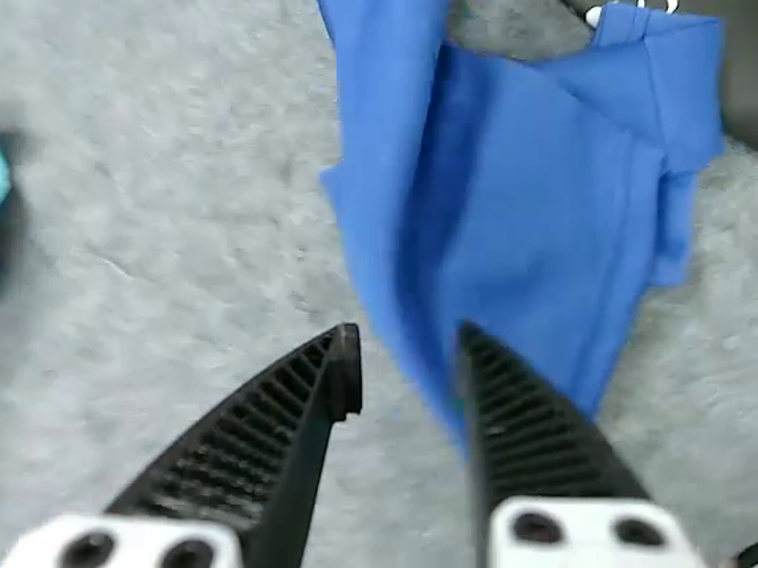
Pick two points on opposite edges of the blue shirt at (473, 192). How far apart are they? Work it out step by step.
Real size ~ 16.0 cm
Edges: (327, 192), (695, 192)
Size in the image = 695 - 327 = 368 px
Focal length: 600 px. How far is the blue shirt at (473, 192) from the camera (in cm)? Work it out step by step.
Depth = focal length * real size / size in the image = 600 * 16.0 / 368 = 26.1 cm
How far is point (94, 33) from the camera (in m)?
0.307
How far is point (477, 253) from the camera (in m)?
0.252
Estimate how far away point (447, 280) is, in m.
0.250
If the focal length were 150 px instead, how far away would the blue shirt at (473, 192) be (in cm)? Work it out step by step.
Depth = focal length * real size / size in the image = 150 * 16.0 / 368 = 6.5 cm
